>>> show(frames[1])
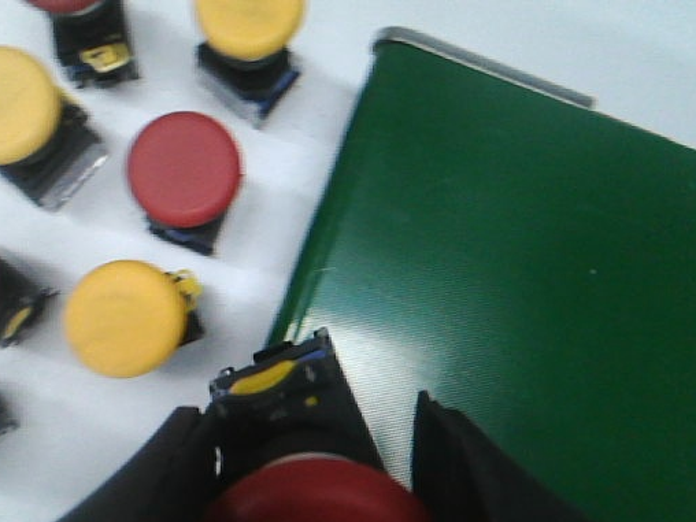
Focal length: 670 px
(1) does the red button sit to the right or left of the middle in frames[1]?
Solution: left
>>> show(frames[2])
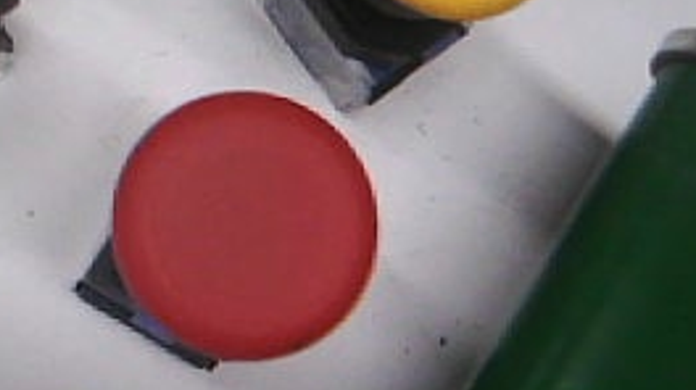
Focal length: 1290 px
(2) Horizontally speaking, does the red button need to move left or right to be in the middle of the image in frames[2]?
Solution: right
